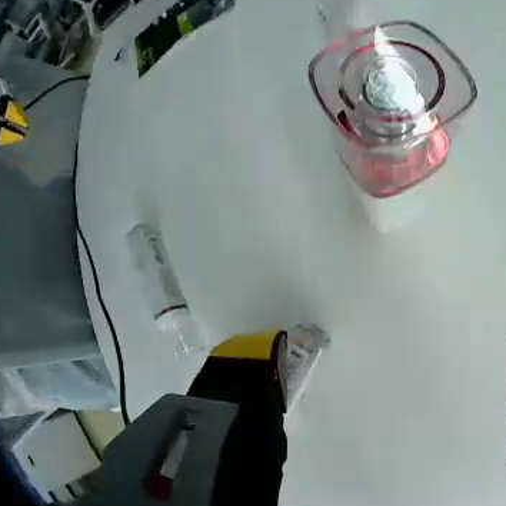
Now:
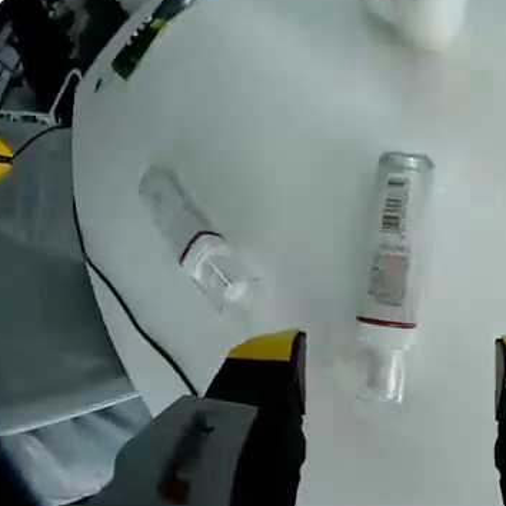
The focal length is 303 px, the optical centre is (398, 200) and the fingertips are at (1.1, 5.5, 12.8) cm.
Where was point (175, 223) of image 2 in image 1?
[152, 288]
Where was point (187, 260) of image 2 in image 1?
[160, 319]
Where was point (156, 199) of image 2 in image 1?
[139, 261]
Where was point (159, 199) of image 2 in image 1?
[141, 262]
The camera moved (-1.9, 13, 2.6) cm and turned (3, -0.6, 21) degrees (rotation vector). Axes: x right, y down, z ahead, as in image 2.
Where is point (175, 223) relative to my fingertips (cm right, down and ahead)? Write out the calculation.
Match in image 1: (152, 288)
Lens distortion: too large to triangulate
Depth by eye ~ 14.6 cm
Right of the camera ~ -13.4 cm
Down from the camera ~ 1.4 cm
Offset = (right, down, depth) - fingertips = (-13.4, 1.4, 14.6) - (1.1, 5.5, 12.8) = (-14.5, -4.1, 1.8) cm
If I closed now, would that point be between the fingertips? no
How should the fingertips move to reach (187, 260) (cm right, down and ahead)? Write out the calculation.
Match in image 1: (160, 319)
Lens distortion: too large to triangulate
Depth by eye ~ 13.8 cm
Right of the camera ~ -11.8 cm
Down from the camera ~ 3.4 cm
Offset = (right, down, depth) - fingertips = (-11.8, 3.4, 13.8) - (1.1, 5.5, 12.8) = (-12.9, -2.1, 1.0) cm
If I closed now, would that point be between the fingertips? no
